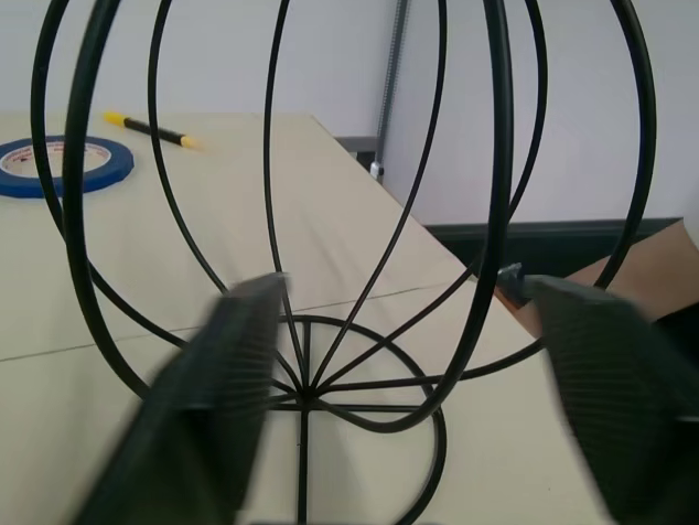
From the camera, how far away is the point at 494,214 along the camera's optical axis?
3.00 inches

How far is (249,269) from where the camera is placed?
278mm

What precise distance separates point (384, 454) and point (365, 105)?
769 mm

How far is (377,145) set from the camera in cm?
90.5

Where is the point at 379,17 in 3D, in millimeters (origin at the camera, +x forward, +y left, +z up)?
(760, -54, 433)

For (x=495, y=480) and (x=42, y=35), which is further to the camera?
(x=495, y=480)

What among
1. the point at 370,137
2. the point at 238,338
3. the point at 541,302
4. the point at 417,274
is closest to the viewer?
the point at 238,338

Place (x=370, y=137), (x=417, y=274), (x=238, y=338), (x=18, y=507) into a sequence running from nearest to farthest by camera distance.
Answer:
(x=238, y=338) < (x=18, y=507) < (x=417, y=274) < (x=370, y=137)

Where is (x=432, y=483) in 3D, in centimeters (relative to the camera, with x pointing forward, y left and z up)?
(16.8, -3.2, -8.6)

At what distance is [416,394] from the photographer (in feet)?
0.669

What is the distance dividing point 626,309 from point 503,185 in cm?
3.0

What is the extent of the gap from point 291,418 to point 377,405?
39mm

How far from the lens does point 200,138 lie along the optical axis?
487mm

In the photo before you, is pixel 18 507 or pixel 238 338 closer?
pixel 238 338

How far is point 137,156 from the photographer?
428 millimetres

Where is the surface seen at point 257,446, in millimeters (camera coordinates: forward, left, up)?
(77, 16, -33)

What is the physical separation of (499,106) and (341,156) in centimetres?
42.3

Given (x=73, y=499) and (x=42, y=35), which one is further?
(x=73, y=499)

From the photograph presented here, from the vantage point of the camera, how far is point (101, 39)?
0.068 metres

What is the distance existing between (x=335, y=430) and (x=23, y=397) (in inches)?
5.34

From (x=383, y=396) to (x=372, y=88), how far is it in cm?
74.4

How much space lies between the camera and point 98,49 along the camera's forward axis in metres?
0.068

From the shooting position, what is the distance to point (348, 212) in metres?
0.364
